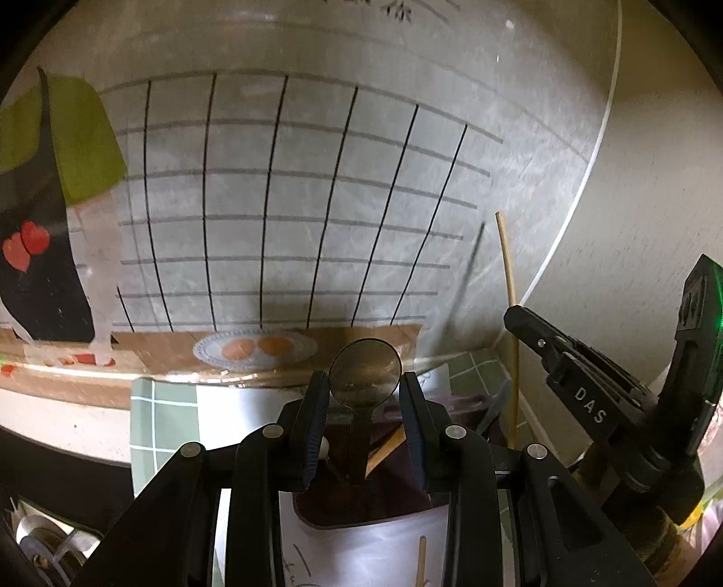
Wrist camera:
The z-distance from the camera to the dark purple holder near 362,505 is 6 inches.
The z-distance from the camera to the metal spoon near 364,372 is 5 inches.
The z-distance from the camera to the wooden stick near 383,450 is 8 inches.
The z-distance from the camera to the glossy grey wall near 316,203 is 7 inches.
